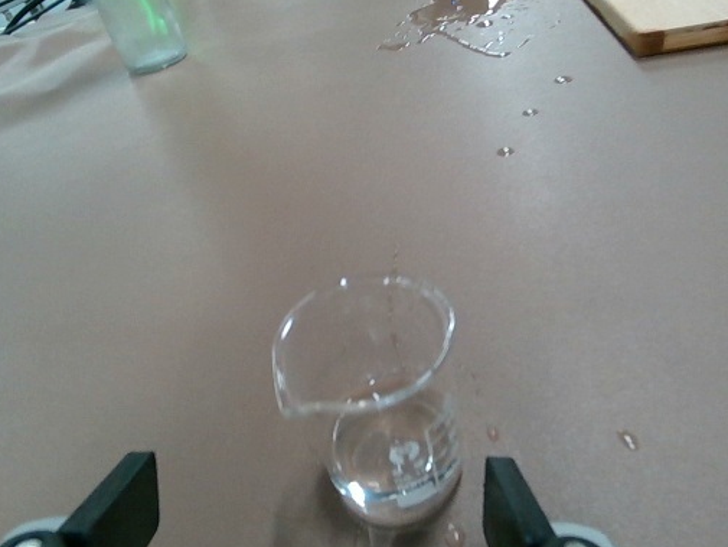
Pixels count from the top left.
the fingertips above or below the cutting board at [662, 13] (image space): Below
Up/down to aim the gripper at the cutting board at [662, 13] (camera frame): Up
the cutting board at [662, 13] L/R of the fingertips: Right
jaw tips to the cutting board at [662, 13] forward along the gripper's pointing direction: 9.9 inches
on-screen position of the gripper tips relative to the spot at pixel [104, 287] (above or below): Below
